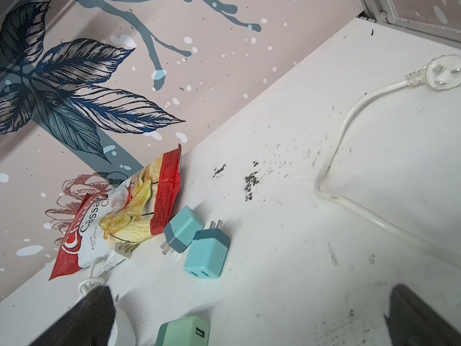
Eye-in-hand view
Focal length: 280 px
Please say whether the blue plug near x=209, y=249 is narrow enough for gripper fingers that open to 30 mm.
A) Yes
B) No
B
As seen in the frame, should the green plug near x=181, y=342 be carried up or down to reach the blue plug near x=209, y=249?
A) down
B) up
B
